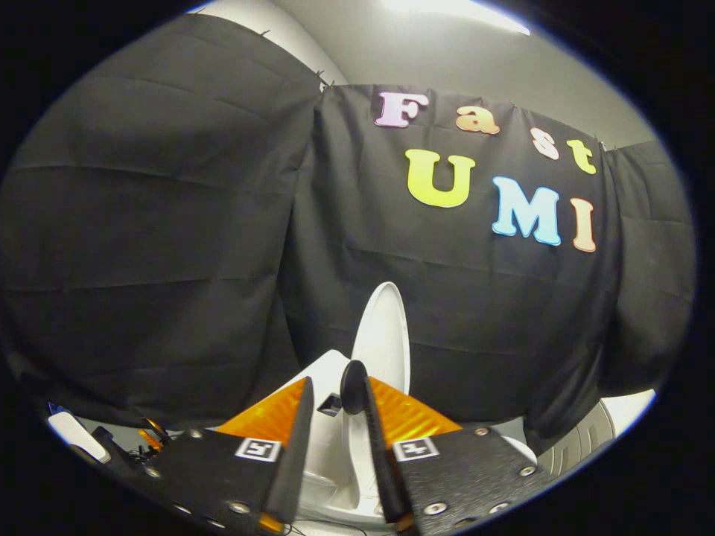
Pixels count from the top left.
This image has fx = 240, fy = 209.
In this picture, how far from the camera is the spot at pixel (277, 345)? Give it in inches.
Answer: I'd estimate 41.3 in.
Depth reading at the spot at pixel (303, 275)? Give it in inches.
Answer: Around 41.4 in.
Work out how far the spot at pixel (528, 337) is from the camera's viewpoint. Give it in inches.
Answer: It's 34.7 in away.
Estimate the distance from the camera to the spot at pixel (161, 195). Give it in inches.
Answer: 19.4 in.
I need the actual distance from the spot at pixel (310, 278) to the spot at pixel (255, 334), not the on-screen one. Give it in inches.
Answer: That's roughly 14.8 in.
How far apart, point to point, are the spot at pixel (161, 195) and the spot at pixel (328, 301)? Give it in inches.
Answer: Around 33.2 in, point to point.
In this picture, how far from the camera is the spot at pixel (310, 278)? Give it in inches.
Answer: It's about 41.4 in away.
